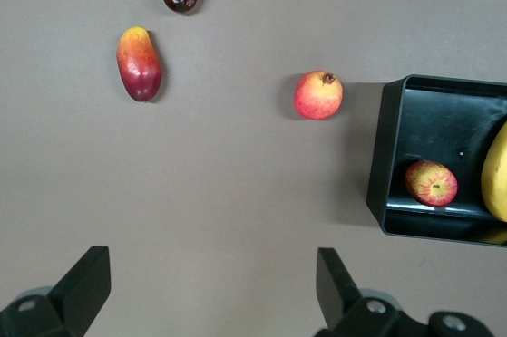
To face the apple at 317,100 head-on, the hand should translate 136 mm right and 80 mm up.
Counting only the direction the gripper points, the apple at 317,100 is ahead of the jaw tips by 383 mm.
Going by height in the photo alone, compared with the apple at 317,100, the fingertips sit lower.
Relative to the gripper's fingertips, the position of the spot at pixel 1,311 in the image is lower.
